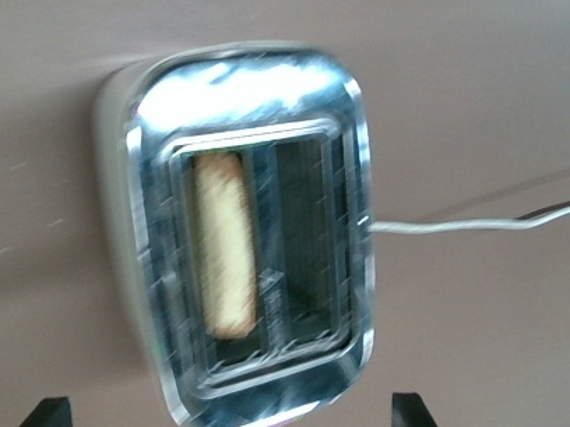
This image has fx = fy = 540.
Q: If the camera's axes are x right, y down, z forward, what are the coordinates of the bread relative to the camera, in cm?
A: (-2.6, 3.5, 33.5)
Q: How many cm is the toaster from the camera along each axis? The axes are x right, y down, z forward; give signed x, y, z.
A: (-2.1, -3.4, 31.4)
